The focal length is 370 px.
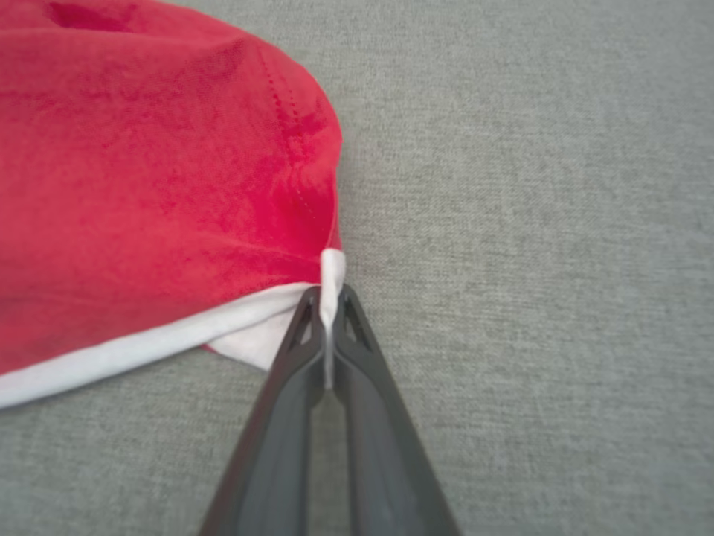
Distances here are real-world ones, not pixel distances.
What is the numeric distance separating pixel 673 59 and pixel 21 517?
0.936 feet

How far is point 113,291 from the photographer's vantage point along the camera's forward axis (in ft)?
0.32

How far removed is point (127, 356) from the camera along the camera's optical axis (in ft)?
0.30

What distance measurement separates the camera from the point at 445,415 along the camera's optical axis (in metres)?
0.09

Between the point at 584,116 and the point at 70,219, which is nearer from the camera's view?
the point at 70,219

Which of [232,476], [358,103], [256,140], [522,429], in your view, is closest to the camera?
[232,476]

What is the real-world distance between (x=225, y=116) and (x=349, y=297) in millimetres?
78

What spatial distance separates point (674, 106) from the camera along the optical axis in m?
0.15

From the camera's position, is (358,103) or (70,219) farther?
(358,103)

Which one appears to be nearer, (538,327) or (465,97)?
(538,327)

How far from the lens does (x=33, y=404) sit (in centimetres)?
8.8

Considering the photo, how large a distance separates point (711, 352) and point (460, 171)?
0.09m

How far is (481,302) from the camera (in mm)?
108

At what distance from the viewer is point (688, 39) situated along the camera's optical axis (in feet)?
0.60

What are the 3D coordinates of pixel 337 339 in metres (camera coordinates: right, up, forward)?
(-0.004, -0.016, 0.082)

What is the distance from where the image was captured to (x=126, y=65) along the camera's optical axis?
11.6cm

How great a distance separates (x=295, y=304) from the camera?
10.1 cm

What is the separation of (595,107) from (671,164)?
0.03m

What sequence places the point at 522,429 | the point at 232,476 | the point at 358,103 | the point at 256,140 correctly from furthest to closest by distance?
the point at 358,103, the point at 256,140, the point at 522,429, the point at 232,476

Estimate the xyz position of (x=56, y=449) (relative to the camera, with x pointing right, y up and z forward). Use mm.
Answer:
(-77, -47, 85)

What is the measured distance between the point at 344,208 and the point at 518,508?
0.09 metres

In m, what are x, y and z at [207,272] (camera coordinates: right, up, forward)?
(-0.043, -0.001, 0.102)
